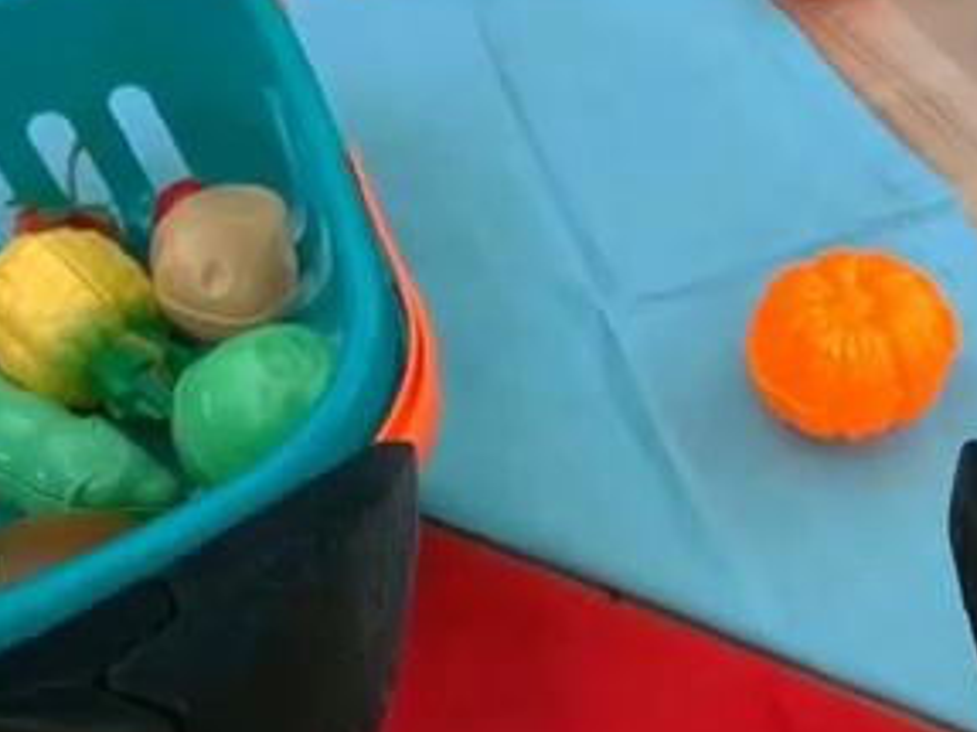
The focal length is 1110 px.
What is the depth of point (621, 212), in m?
0.362
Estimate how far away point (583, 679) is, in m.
0.257
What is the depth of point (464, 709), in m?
0.257
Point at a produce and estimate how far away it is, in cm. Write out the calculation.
Pixel: (246, 396)
Opposite edges: (177, 451), (318, 338)
Size in pixels = √((318 - 177)² + (451 - 338)²) = 181 px
Actual size ≈ 4.4 cm
Depth = focal length · actual size / size in pixels = 1110 · 4.4 / 181 = 27.0 cm
